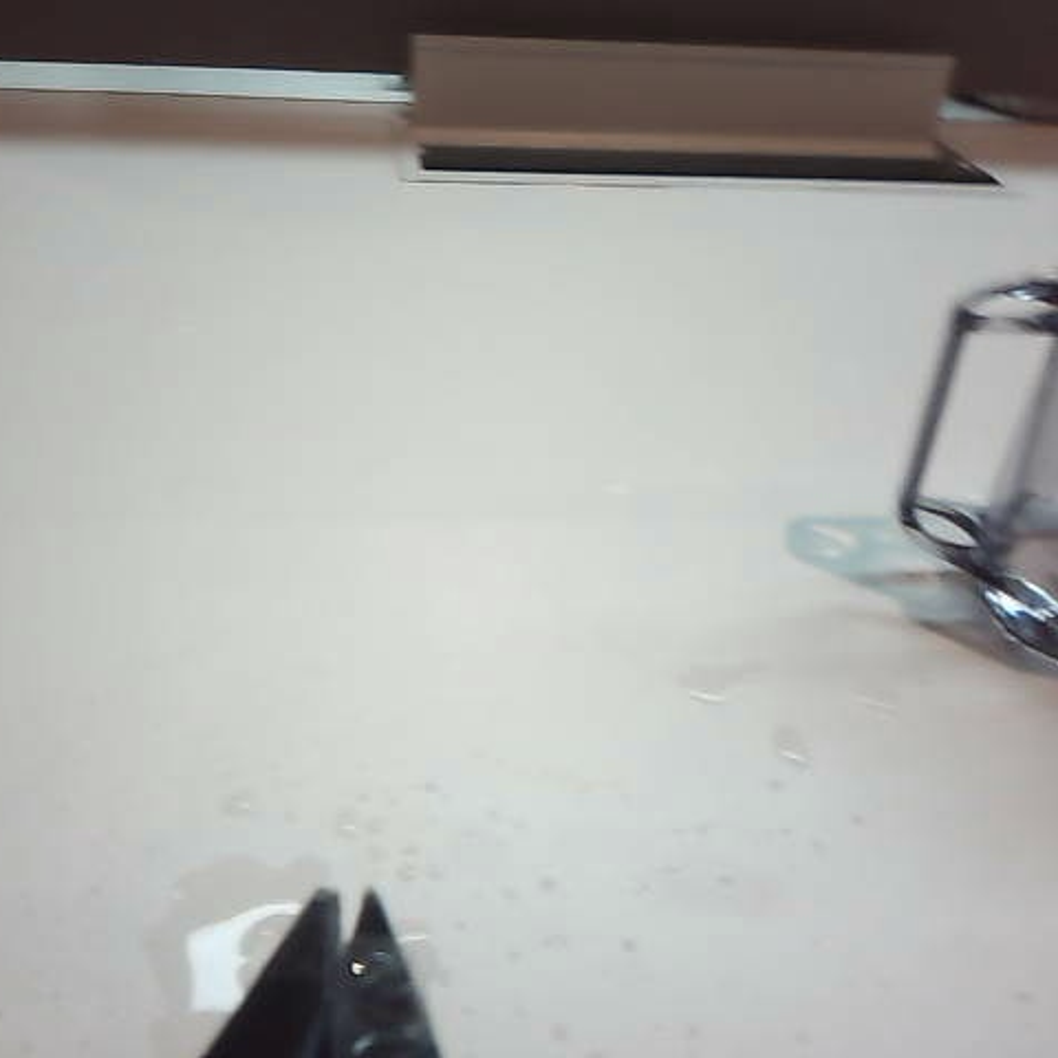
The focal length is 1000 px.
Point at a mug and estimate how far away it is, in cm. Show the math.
Position in the image: (1032, 497)
Opposite edges: (1013, 283), (1013, 640)
Size in pixels = 640 − 283 = 357 px
Physical size ≈ 10.7 cm
Distance from the camera = focal length × physical size ÷ size in pixels = 1000 × 10.7 ÷ 357 = 30.0 cm
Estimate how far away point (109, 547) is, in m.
0.32
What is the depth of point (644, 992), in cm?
21.4
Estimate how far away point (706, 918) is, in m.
0.23
